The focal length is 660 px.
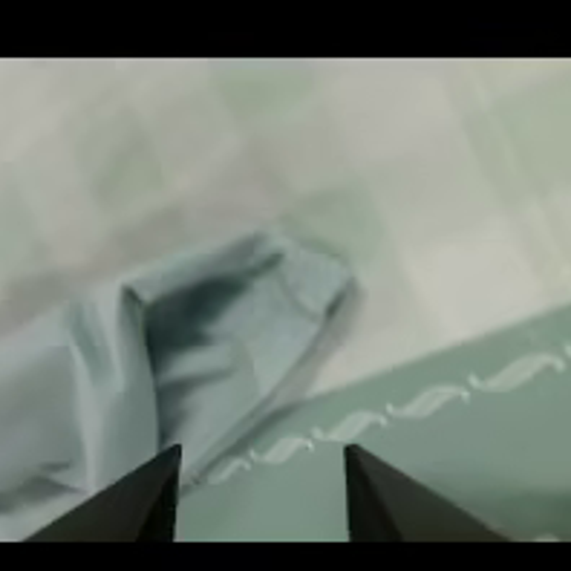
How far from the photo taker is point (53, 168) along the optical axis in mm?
335

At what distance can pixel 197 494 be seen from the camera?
33.2cm

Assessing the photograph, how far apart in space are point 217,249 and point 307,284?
0.145ft

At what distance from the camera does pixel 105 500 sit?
0.14 m

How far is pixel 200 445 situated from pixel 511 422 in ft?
0.49

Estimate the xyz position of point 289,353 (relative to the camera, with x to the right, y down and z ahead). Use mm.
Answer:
(2, 30, 296)

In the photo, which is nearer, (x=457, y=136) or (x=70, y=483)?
(x=457, y=136)

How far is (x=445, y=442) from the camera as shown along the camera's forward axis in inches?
10.82

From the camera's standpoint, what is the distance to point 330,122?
27.3 cm

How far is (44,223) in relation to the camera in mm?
345

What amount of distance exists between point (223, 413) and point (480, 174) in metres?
0.16

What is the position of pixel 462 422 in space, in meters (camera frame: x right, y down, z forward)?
(0.073, 0.056, 0.271)

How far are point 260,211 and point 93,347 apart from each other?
0.394 ft

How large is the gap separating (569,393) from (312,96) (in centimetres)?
15.3

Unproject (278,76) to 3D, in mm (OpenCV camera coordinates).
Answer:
(-3, -85, 278)

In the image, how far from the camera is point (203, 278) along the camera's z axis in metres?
0.31

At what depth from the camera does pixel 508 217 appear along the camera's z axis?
252 millimetres

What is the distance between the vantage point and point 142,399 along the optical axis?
0.33 metres

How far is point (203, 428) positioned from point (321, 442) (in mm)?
62
